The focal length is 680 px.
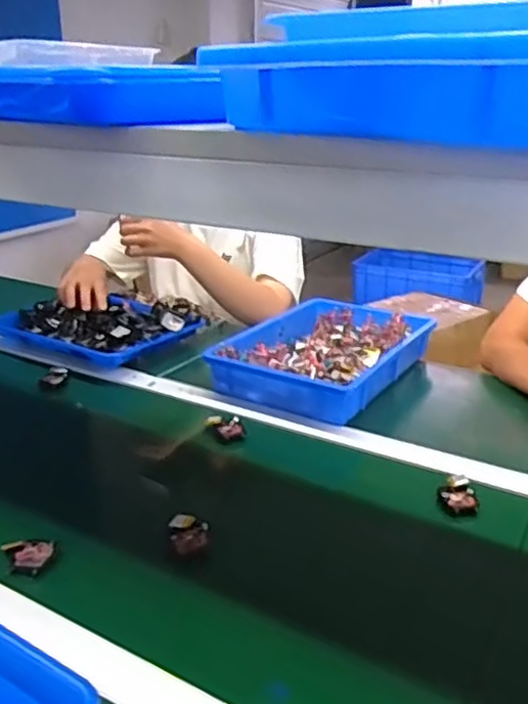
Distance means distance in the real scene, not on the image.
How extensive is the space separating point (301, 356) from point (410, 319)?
0.746 feet

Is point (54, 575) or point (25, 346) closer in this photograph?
point (54, 575)

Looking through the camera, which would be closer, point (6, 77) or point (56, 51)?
point (6, 77)

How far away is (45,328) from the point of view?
3.830ft

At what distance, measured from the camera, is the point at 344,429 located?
0.916 metres

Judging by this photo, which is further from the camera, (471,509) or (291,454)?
(291,454)

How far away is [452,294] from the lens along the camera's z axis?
2.756 metres

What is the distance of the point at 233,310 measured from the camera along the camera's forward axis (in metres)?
1.201

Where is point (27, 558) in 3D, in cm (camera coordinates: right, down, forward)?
(-22.3, 19.3, 66.1)

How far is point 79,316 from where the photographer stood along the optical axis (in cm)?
116.2

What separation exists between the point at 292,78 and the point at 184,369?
82.7cm

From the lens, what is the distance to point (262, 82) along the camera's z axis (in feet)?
1.093

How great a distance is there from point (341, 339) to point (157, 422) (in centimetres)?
36.9

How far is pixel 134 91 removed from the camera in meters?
0.371

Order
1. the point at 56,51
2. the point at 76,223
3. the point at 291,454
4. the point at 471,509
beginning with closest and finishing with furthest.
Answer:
the point at 56,51
the point at 471,509
the point at 291,454
the point at 76,223

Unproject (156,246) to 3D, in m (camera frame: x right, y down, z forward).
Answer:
(-0.178, -0.175, 1.108)

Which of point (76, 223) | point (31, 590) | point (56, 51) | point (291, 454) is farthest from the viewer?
point (76, 223)

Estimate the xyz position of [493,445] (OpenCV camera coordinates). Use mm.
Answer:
(310, 125, 927)

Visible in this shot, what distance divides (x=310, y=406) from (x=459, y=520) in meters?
0.252

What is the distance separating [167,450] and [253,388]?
347 mm

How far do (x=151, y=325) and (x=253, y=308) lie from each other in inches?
7.29

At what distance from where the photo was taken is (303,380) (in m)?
0.962

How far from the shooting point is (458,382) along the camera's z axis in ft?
3.701
